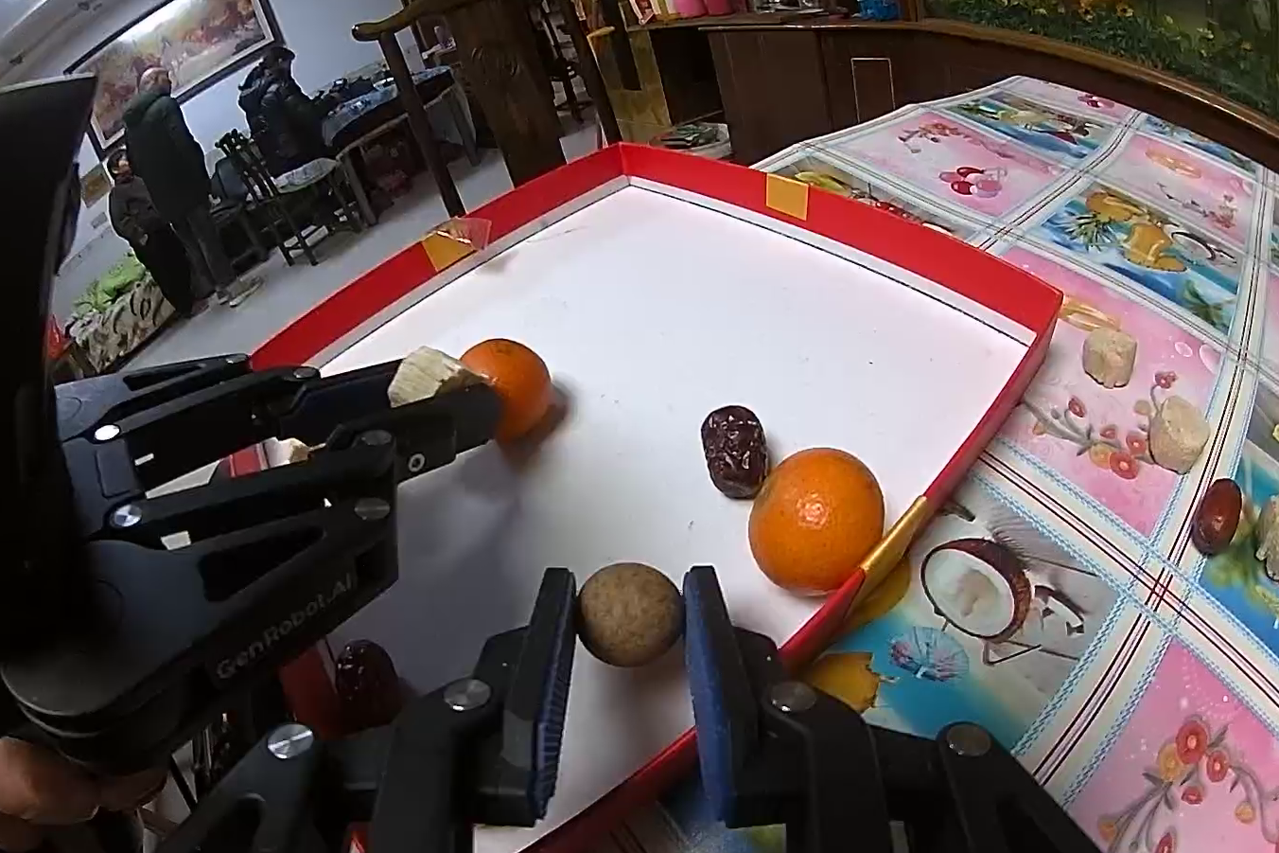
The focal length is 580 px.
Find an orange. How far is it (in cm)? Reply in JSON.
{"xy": [817, 515], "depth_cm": 12.1}
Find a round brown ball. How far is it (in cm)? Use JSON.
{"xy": [628, 604], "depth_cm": 11.0}
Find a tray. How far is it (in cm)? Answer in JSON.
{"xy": [675, 288], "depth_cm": 24.2}
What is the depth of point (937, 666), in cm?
11.9
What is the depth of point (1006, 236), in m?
0.238
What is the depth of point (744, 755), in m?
0.070
